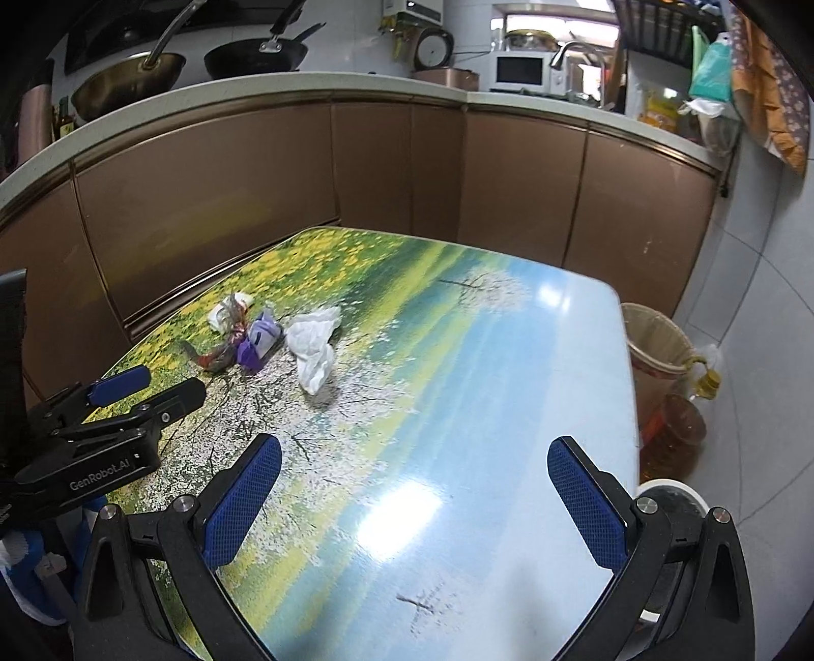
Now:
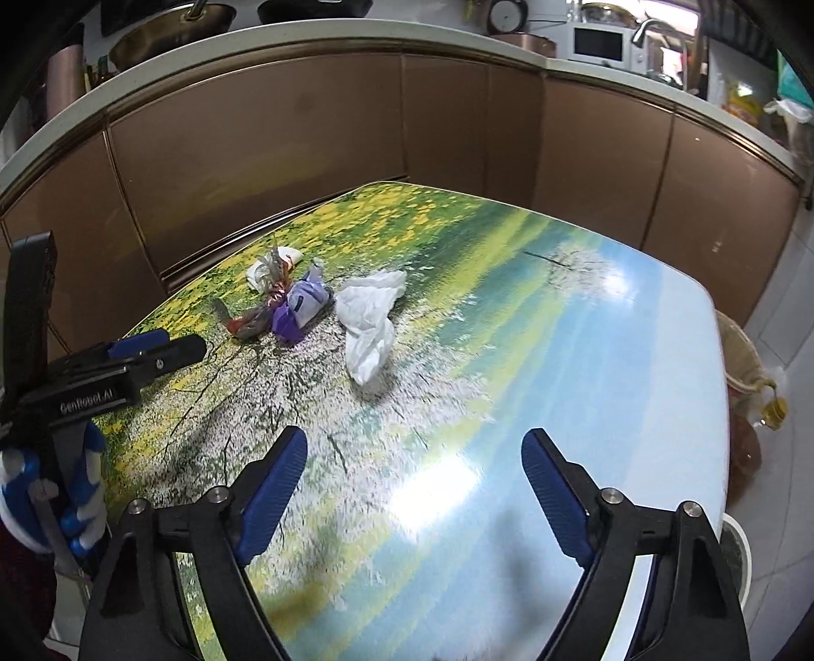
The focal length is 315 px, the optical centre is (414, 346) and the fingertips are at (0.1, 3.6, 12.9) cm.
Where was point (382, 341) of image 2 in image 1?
[326, 361]
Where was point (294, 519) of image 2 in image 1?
[273, 501]
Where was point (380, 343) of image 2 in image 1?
[324, 363]
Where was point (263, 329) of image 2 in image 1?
[229, 362]
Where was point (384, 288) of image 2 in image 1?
[324, 321]
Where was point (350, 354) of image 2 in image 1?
[301, 374]
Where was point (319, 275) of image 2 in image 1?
[271, 315]
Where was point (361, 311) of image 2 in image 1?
[307, 341]
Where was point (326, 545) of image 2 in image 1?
[300, 516]
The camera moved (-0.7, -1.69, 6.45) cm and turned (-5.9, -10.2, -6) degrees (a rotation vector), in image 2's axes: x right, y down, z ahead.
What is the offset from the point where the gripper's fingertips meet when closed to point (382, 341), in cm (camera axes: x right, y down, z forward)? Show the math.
In image 1: (326, 361)
Lens distortion: small
Without the rotation = (326, 361) rotated by (5.9, 10.2, 6) degrees = (385, 322)
Shift in y = 322 - 341 = -19 px
Pixels from centre = 322 - 346 = -24 px
Depth = (focal length * move down - pixels from centre * move ahead) / shift = (315 * (-1.69) - (-24) * 6.45) / (-19) = (-532.35 - (-154.8)) / (-19) = -377.55 / (-19) = 19.9 cm
Right of the camera = (x - centre x) * depth / focal length = (382 - 414) * 19.9 / 315 = -2.0 cm
Down from the camera = (y - centre y) * depth / focal length = (341 - 346) * 19.9 / 315 = -0.3 cm
Offset = (right, down, depth) - fingertips = (-2.0, -0.3, 19.9) - (0.1, 3.6, 12.9) = (-2.1, -3.9, 7.0) cm
Would the fingertips close on that exact spot? no
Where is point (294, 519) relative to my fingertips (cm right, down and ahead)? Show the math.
In image 1: (273, 501)
Lens distortion: large, but it mostly cancels out here
Without the rotation = (273, 501) rotated by (5.9, 10.2, 6) degrees = (328, 443)
Shift in y = 443 - 519 = -76 px
Pixels from centre = 443 - 346 = 97 px
Depth = (focal length * move down - pixels from centre * move ahead) / shift = (315 * (-1.69) - 97 * 6.45) / (-76) = (-532.35 - 625.65) / (-76) = -1158 / (-76) = 15.2 cm
Right of the camera ~ -6.9 cm
Down from the camera ~ 9.9 cm
Offset = (right, down, depth) - fingertips = (-6.9, 9.9, 15.2) - (0.1, 3.6, 12.9) = (-7.0, 6.3, 2.3) cm
Would the fingertips close on that exact spot? no
